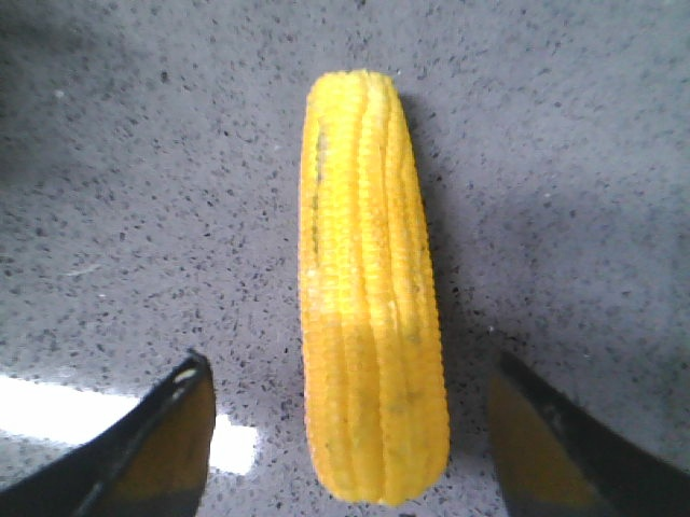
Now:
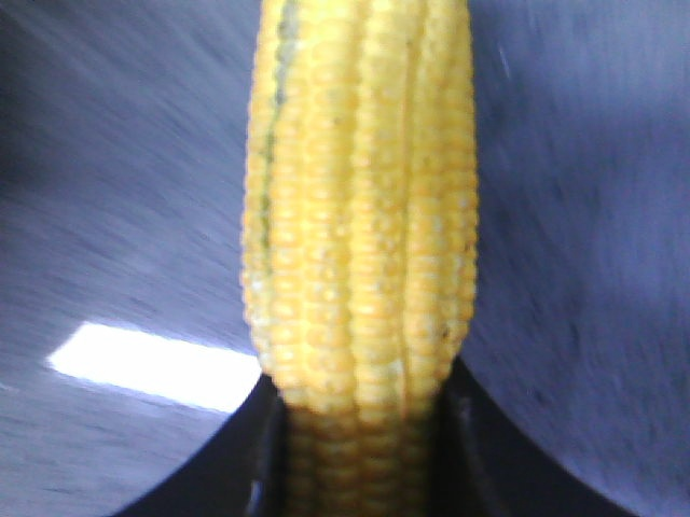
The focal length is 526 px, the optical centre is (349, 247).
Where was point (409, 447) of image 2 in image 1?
on the gripper
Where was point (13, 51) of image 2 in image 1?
out of view
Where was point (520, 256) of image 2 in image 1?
hidden
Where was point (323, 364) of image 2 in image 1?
moved
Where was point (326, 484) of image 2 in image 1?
moved
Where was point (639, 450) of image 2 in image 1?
hidden
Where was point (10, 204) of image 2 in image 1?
out of view
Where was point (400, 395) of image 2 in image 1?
moved
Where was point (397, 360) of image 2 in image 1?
moved
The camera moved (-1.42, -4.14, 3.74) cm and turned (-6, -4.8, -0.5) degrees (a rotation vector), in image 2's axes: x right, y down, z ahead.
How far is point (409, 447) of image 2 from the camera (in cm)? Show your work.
Same point in image 1: it moves with the camera, so can't triangulate
Depth by eye ≈ 7.9 cm
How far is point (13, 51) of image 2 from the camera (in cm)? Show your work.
Same point in image 1: out of view, so can't triangulate
Depth by eye ≈ 21.0 cm
